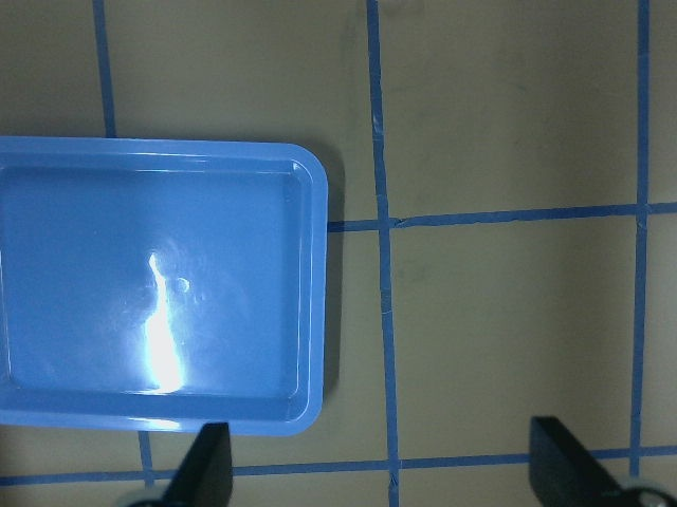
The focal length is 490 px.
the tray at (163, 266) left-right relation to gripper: left
